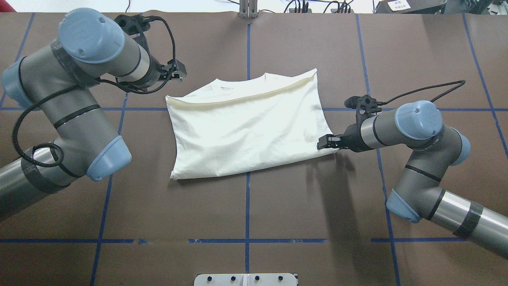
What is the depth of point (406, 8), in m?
1.091
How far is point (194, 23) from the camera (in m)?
1.024
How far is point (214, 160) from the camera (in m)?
0.808
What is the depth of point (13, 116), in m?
0.876
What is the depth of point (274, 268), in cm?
73.1
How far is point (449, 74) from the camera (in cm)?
95.1
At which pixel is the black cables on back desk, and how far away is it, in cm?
(299, 4), 113.7 cm
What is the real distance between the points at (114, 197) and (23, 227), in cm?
24.5
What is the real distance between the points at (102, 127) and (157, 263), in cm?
44.8
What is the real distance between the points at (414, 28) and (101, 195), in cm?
120.0
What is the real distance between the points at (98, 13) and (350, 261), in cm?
77.1
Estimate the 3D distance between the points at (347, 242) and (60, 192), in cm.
82.2
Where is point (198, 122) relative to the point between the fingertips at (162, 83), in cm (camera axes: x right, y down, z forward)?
6.1, 9.0, 14.8
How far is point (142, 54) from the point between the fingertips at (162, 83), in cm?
21.1
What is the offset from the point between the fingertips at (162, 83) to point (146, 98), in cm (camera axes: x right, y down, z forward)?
-11.8, 0.6, 19.4
